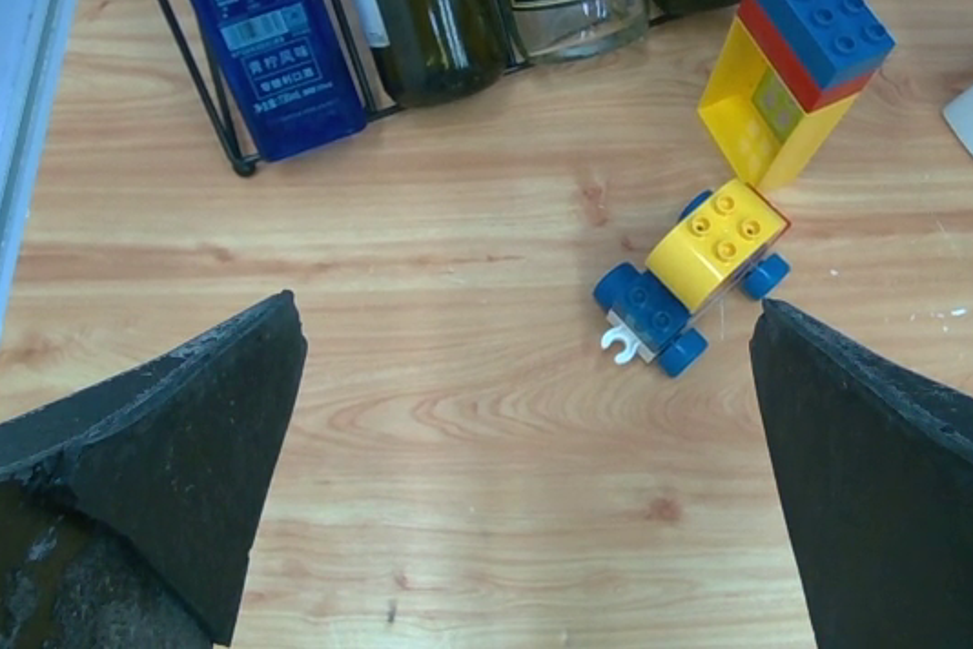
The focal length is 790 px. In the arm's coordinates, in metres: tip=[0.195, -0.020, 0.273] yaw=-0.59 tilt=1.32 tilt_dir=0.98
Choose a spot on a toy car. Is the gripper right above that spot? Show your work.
Toy car: at (691, 272)
Spot straight below the gripper: (526, 477)
Offset right in the image: about 0.073 m
Offset up in the image: about 0.079 m
Image right, in the arm's axes = (cos(yaw), sin(yaw)) = (cos(-0.59), sin(-0.59)) = (0.831, -0.556)
Image up, in the arm's axes = (-sin(yaw), cos(yaw)) = (0.556, 0.831)
Move = offset right * image right + offset up * image up = 0.073 * (0.831, -0.556) + 0.079 * (0.556, 0.831) = (0.105, 0.025) m
New position = tip + move = (0.195, -0.020) + (0.105, 0.025) = (0.300, 0.005) m
Distance to move = sqrt(0.105^2 + 0.025^2) = 0.108 m
Lined up (within 0.02 m)? 0.108 >= 0.02, so no
